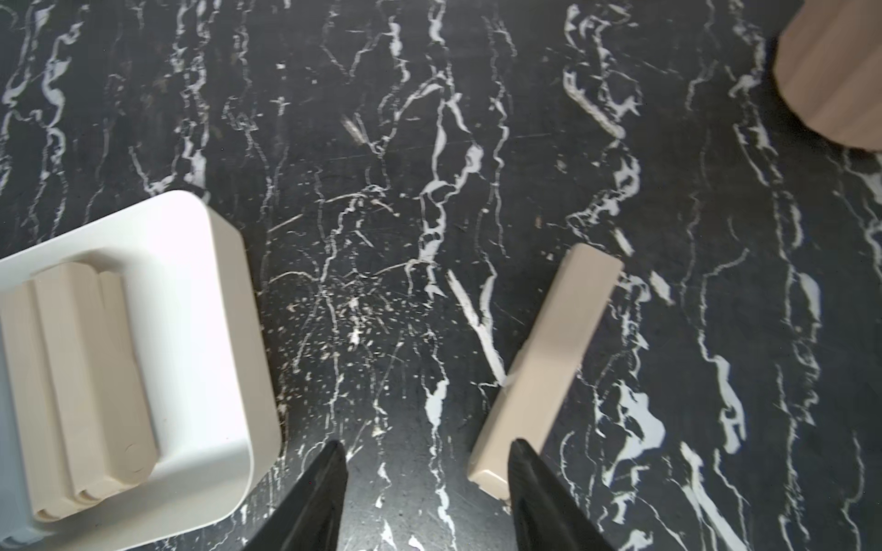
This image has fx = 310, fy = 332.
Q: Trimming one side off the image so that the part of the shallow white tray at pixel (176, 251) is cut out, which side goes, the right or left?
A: Left
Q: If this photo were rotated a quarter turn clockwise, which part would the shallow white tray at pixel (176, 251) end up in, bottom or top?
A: Top
